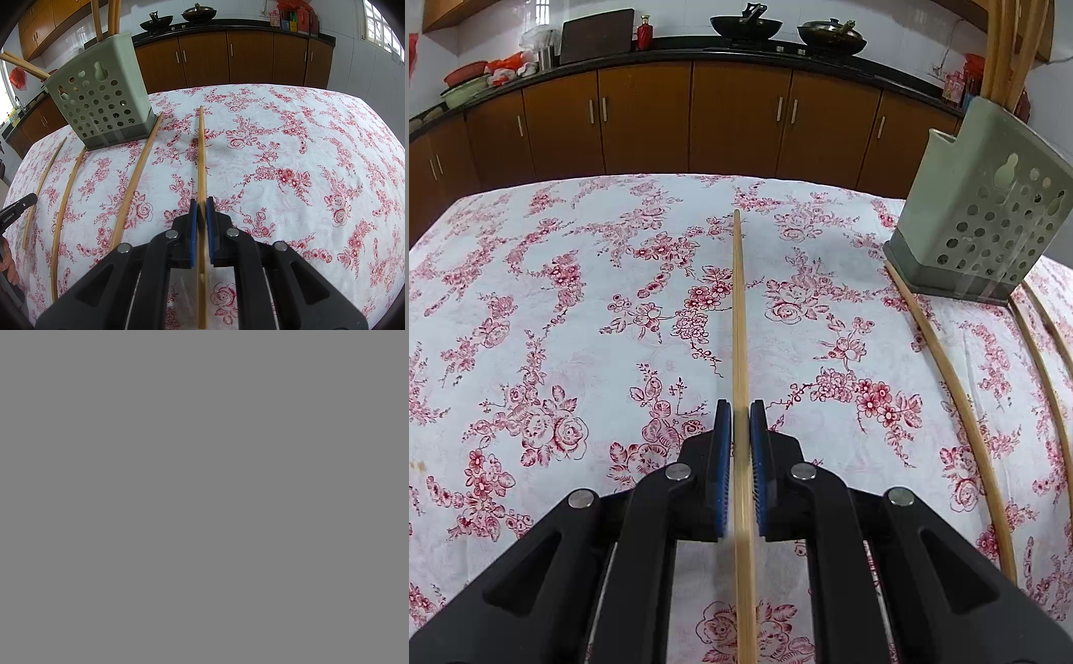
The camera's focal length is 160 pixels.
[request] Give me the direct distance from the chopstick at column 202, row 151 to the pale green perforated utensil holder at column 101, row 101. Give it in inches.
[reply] 5.6 inches
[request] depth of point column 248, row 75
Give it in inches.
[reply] 46.2 inches
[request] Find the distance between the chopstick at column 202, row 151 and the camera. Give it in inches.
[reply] 6.7 inches
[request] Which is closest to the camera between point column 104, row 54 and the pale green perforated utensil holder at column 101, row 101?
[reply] point column 104, row 54
